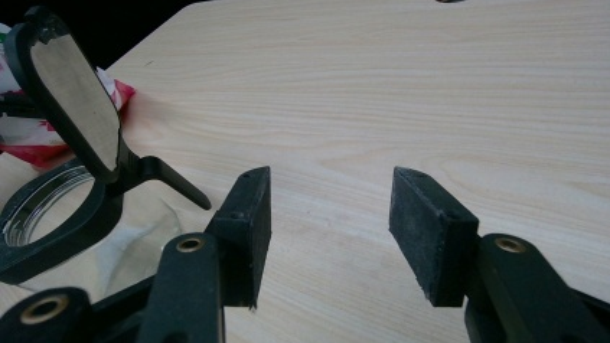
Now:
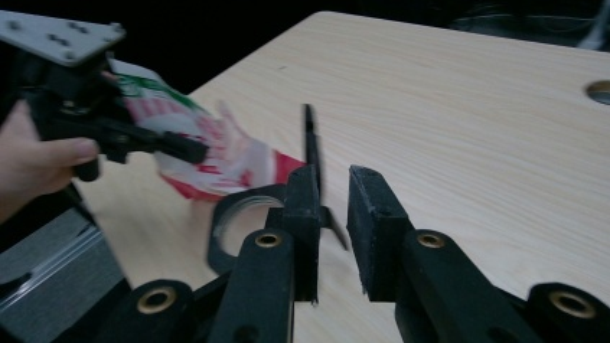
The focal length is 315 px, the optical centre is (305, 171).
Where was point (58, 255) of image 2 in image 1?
out of view
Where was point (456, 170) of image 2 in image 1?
[327, 97]
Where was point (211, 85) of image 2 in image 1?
hidden
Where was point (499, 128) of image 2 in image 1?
[363, 49]
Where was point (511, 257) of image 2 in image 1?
[390, 157]
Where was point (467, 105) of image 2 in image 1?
[332, 39]
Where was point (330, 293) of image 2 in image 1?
hidden
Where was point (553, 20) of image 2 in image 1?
out of view
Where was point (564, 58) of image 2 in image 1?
out of view
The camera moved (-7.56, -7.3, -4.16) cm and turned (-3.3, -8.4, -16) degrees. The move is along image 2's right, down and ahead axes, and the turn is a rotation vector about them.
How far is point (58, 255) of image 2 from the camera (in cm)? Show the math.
In image 1: out of view, so can't triangulate
Depth ≈ 123.2 cm
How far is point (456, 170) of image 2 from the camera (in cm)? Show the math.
In image 1: (327, 97)
Lens distortion: small
Corrected for the turn = (327, 97) rotated by (3.3, 8.4, 16) degrees = (398, 92)
Parallax in y = 92 - 170 = -78 px
Pixels from centre = 92 - 171 = -79 px
Depth = (focal length · move down - pixels from centre · move ahead) / parallax = (315 · (-7.3) - (-79) · (-4.16)) / (-78) = (-2299.5 - 328.64) / (-78) = -2628.14 / (-78) = 33.7 cm
